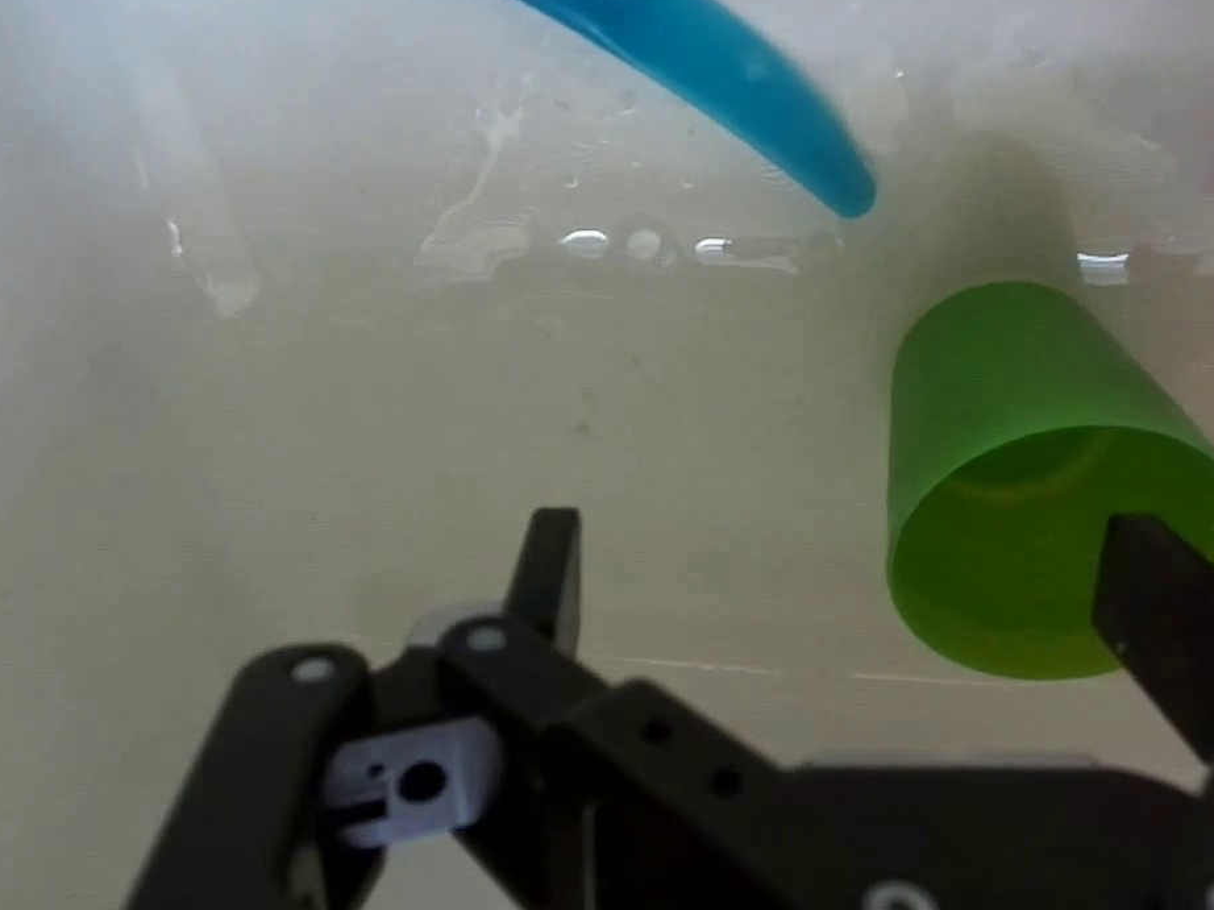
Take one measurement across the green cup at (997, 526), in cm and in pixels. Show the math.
Physical size ≈ 7.5 cm
Endpoints: (900, 617), (1153, 382)
Size in the image = √((1153 - 900)² + (617 - 382)²) = 345 px
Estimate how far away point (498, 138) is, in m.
0.252
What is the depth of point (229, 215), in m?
0.272
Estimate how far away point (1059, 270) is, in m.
0.258
